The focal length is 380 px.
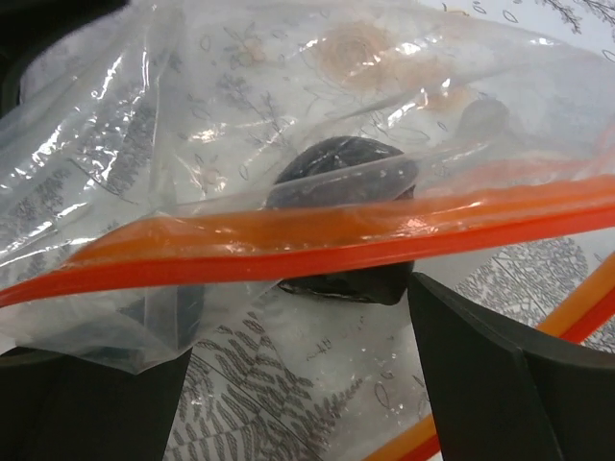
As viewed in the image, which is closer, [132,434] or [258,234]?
[132,434]

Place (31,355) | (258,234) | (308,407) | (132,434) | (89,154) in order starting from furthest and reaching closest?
1. (89,154)
2. (308,407)
3. (258,234)
4. (132,434)
5. (31,355)

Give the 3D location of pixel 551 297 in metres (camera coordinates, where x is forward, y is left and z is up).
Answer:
(0.162, -0.106, -0.027)

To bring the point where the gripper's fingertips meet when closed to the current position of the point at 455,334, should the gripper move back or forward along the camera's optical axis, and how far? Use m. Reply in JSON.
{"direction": "back", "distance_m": 0.047}

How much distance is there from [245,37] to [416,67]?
0.09 metres

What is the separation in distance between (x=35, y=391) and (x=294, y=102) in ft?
0.50

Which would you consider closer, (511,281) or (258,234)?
(258,234)

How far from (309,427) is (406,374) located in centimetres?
4.4

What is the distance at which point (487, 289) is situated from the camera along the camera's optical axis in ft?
0.53

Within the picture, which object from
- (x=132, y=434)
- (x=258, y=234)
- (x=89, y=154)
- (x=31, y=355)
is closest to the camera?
(x=31, y=355)

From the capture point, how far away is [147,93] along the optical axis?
0.581 feet

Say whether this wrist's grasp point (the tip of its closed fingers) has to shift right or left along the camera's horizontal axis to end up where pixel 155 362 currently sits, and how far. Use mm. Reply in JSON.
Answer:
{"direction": "left", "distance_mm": 41}

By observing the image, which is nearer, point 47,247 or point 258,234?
point 258,234

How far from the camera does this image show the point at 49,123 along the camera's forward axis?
0.564 ft

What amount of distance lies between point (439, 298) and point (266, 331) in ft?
0.24

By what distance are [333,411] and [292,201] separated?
0.09 m

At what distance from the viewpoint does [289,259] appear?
0.11m

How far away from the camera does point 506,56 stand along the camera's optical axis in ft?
0.62

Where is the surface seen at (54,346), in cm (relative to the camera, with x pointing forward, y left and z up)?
(7.7, 5.2, -2.3)

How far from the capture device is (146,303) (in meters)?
0.11

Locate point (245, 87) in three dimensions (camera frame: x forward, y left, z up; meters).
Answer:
(0.180, 0.030, 0.070)

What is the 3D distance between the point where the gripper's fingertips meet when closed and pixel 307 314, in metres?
0.02

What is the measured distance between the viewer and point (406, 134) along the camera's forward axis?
0.582ft

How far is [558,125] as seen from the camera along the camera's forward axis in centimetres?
18.1

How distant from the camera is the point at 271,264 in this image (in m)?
0.11

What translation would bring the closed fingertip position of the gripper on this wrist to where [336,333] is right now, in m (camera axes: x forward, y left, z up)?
(0.006, -0.013, -0.022)
